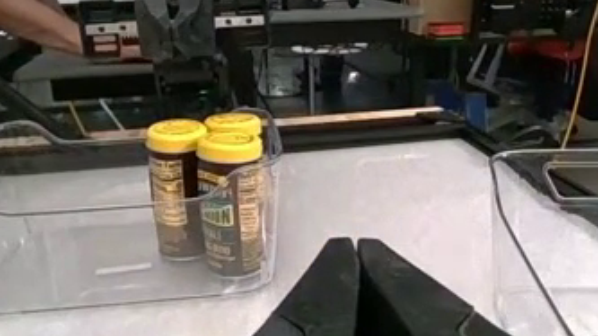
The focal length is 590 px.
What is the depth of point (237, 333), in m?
0.397
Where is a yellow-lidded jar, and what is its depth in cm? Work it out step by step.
Pixel: (176, 135)
Endpoints: (151, 188), (198, 188)
Span in pixels = 198 − 151 = 47 px
Actual span ≈ 3.9 cm
Distance = focal length × actual span ÷ span in pixels = 590 × 3.9 ÷ 47 = 49.0 cm
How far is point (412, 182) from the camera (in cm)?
65.2
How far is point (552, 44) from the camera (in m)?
2.285
